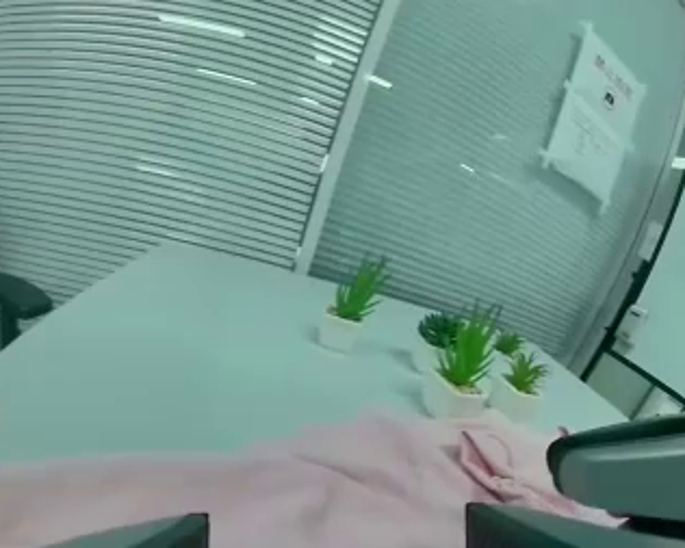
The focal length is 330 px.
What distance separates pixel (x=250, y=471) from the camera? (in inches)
About 6.7 in.
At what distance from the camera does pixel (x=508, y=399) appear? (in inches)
About 14.0 in.
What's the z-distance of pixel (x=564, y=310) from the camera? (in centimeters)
About 103.2 cm.
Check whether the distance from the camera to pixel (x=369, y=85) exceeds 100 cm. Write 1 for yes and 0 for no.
0
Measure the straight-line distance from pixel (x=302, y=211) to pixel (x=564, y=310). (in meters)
About 0.943 m.
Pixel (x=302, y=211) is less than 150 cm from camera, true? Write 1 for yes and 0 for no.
1
